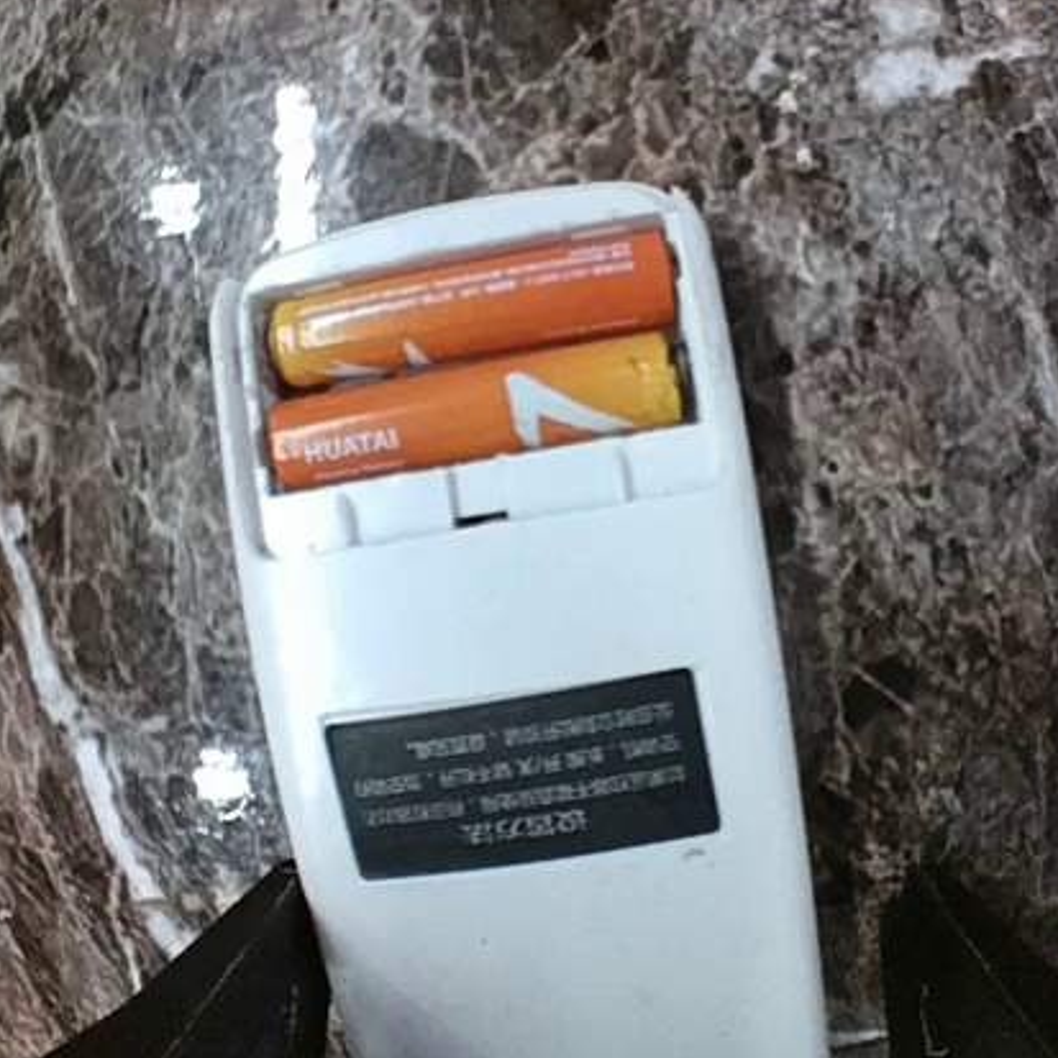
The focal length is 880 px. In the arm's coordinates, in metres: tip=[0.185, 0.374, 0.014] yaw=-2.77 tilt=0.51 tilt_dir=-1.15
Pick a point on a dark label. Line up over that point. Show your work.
Dark label: at (585, 772)
Where the gripper would land: (611, 914)
Error right in the picture ≈ -0.002 m
Error up in the picture ≈ 0.022 m
Picture right, in the arm's axes = (cos(yaw), sin(yaw)) = (cos(-2.77), sin(-2.77)) = (-0.932, -0.363)
Picture up, in the arm's axes = (-sin(yaw), cos(yaw)) = (0.363, -0.932)
Move = error right · picture right + error up · picture up = -0.002 · (-0.932, -0.363) + 0.022 · (0.363, -0.932) = (0.010, -0.020) m
Target = tip + move = (0.185, 0.374) + (0.010, -0.020) = (0.195, 0.354) m
Distance to move = √(0.010² + (-0.020)²) = 0.022 m
Lined up before the move (within 0.02 m)? 0.022 ≥ 0.02, so no
